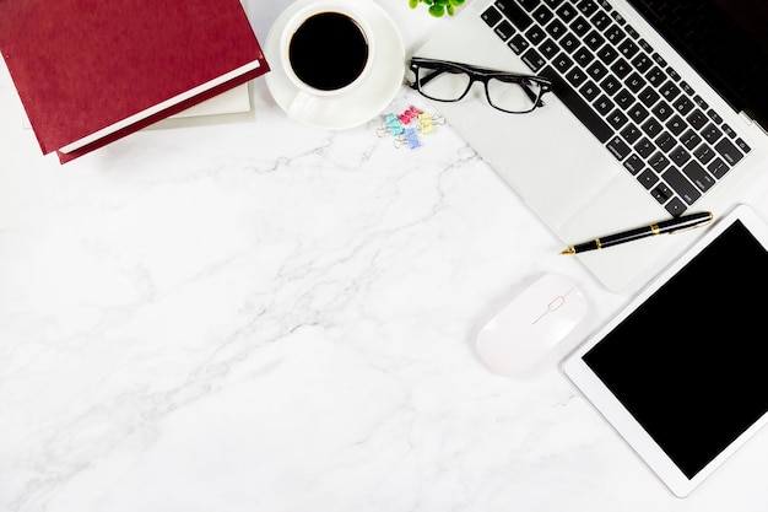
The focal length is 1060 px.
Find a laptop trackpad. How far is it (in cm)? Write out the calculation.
Pixel: (539, 154)
Edge pixels: (441, 104), (600, 188)
Apparent span = √((600 - 441)² + (188 - 104)²) = 180 px
Physical span ≈ 16.3 cm
Distance from the camera = focal length · physical span / apparent span = 1060 · 16.3 / 180 = 96.0 cm
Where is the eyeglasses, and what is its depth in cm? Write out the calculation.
Pixel: (468, 75)
Edge pixels: (411, 71), (550, 90)
Apparent span = √((550 - 411)² + (90 - 71)²) = 140 px
Physical span ≈ 12.6 cm
Distance from the camera = focal length · physical span / apparent span = 1060 · 12.6 / 140 = 95.4 cm
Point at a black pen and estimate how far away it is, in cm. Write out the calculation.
Pixel: (643, 232)
Edge pixels: (561, 253), (713, 216)
Apparent span = √((713 - 561)² + (253 - 216)²) = 156 px
Physical span ≈ 13.9 cm
Distance from the camera = focal length · physical span / apparent span = 1060 · 13.9 / 156 = 94.4 cm
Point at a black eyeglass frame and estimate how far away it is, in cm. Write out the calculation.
Pixel: (479, 77)
Edge pixels: (409, 68), (551, 90)
Apparent span = √((551 - 409)² + (90 - 68)²) = 144 px
Physical span ≈ 12.8 cm
Distance from the camera = focal length · physical span / apparent span = 1060 · 12.8 / 144 = 94.2 cm
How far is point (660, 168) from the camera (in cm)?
94.5
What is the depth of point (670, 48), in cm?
94.8
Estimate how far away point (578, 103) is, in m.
0.95
